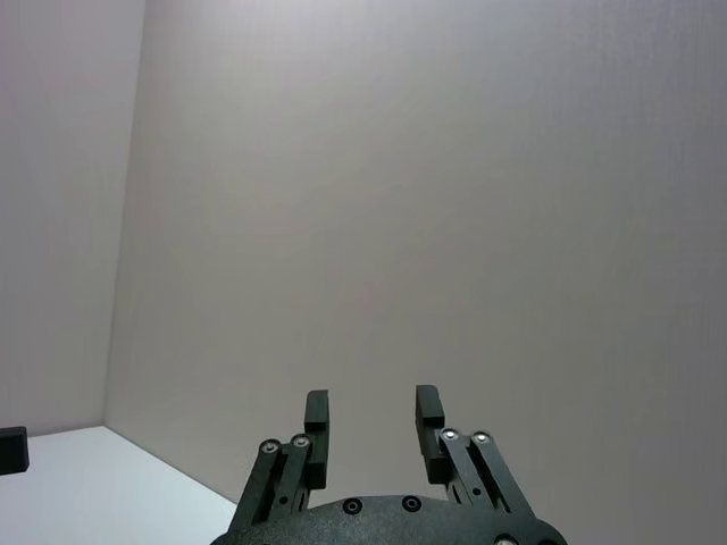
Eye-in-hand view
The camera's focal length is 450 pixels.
Question: What distance is there between the spot at pixel (515,405) and the spot at pixel (429,200), in m?
Answer: They're about 0.198 m apart.

Question: What's the range from the camera to the spot at pixel (568,343), in m?
Answer: Close to 0.343 m.

Question: Is the spot at pixel (515,405) less than 0.2 m from the camera?
Answer: No.

Question: How far is the spot at pixel (159,181) to the spot at pixel (568,343), in m?
Answer: Around 0.669 m, point to point.

Question: I wonder if the spot at pixel (335,143) is further away from the camera than the spot at pixel (644,98).
Answer: Yes.

Question: I want to know how far the spot at pixel (671,302) is from the camera. [m]
Answer: That's 0.304 m.

Question: Depth to the spot at pixel (159,181), please. [m]
Answer: I'd say 0.743 m.

